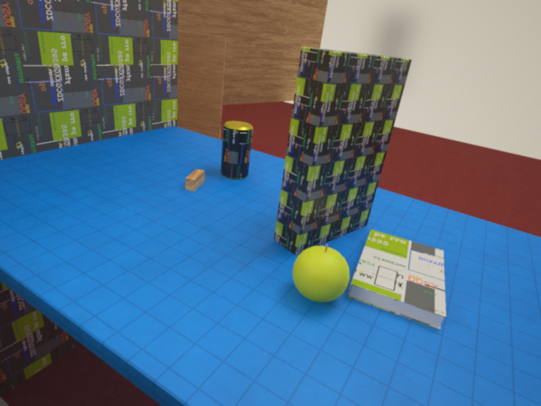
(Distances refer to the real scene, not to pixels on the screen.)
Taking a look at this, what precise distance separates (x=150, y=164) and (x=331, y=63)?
21.35 inches

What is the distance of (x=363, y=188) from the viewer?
0.624 m

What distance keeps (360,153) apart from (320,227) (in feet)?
0.448

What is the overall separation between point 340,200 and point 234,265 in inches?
8.04

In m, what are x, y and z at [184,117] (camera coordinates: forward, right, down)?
(1.655, -0.398, -0.398)

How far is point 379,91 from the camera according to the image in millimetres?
538

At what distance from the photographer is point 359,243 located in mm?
628

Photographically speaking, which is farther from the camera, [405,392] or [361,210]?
[361,210]

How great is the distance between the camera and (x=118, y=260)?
50.3 cm

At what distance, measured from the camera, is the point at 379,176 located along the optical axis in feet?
2.110

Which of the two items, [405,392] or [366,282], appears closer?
[405,392]

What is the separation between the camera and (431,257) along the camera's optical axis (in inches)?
22.45

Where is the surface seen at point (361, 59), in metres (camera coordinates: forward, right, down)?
(0.480, 0.123, -0.194)

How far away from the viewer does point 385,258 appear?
0.550 meters

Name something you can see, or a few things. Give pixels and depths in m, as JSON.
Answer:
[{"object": "can", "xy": [236, 149], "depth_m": 0.786}, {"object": "block", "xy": [195, 180], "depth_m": 0.730}, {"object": "book", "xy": [401, 278], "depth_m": 0.508}, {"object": "box", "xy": [337, 143], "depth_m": 0.520}]

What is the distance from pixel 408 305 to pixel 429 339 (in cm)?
4.5

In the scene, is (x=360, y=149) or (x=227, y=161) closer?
(x=360, y=149)

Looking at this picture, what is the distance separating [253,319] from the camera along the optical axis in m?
0.433
